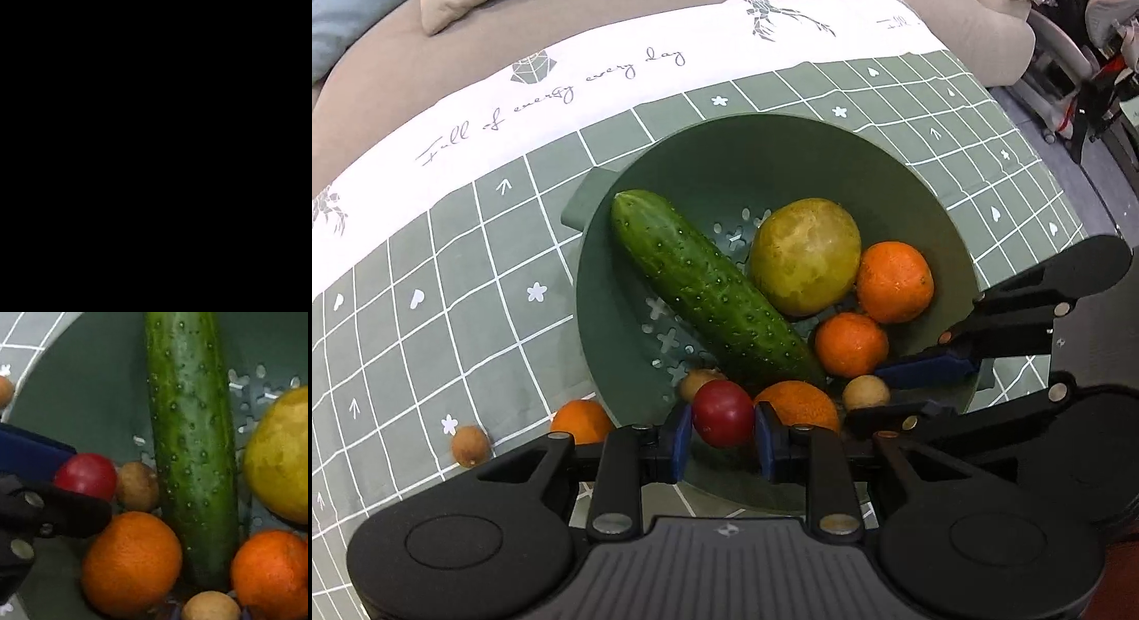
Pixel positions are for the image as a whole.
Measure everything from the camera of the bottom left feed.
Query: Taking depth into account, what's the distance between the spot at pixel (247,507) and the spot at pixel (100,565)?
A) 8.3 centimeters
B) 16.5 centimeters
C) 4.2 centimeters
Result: A
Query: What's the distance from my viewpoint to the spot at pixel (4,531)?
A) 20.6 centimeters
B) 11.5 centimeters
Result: B
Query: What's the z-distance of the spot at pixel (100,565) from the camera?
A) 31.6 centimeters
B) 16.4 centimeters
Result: B
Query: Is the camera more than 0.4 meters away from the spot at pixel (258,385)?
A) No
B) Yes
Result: A
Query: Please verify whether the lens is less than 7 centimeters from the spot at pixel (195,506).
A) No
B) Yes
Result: A
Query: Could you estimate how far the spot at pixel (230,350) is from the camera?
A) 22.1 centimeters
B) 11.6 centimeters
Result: A
